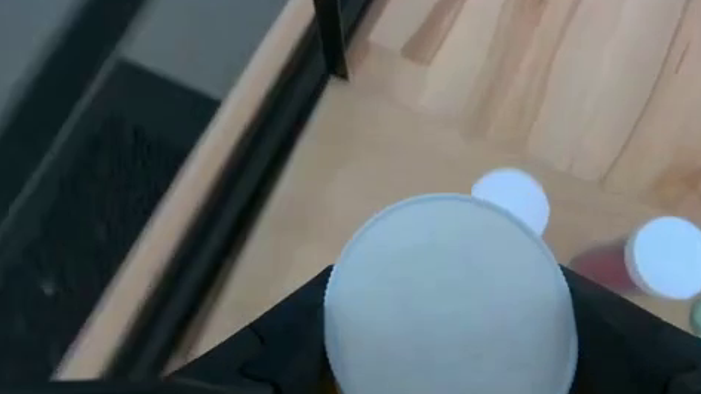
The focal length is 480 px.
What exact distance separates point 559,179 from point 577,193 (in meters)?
0.01

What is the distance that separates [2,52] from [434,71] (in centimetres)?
125.0

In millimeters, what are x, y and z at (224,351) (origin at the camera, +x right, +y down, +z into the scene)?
(-17, 21, 68)

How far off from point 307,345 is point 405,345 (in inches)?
0.66

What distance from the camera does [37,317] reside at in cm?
53.3

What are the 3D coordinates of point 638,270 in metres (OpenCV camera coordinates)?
(0.091, 0.023, 0.143)

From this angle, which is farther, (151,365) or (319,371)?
(151,365)

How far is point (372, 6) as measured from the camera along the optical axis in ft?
0.97

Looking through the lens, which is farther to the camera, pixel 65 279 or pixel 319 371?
pixel 65 279

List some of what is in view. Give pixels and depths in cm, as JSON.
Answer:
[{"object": "white cap", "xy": [448, 325], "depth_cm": 7.8}]

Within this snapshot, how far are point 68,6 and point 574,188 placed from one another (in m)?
1.31

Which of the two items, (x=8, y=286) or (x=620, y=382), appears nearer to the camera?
(x=620, y=382)

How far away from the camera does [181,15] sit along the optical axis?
3.704ft

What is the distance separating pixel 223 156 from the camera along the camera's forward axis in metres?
0.26

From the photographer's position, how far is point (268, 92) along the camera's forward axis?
26.3 cm

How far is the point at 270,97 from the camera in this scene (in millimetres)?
261

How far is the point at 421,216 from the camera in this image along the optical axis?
86mm

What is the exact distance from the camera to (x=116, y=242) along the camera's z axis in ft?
1.81
